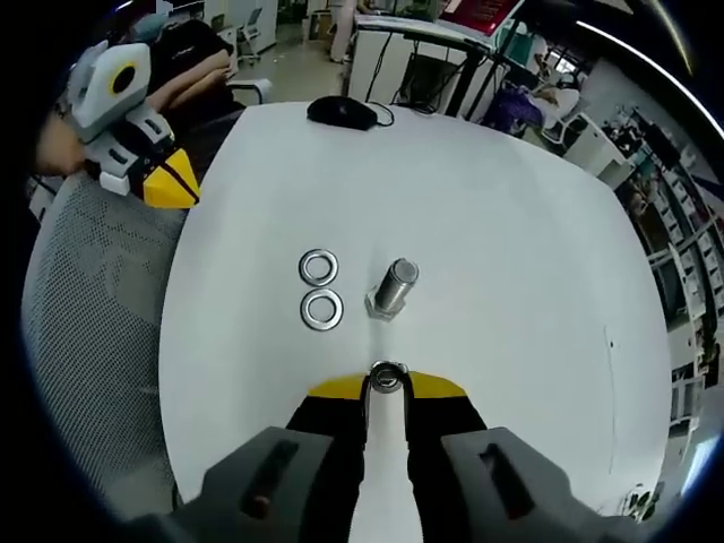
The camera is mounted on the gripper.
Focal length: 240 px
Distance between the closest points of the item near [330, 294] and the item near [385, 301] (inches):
0.7 inches
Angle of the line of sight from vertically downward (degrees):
26 deg
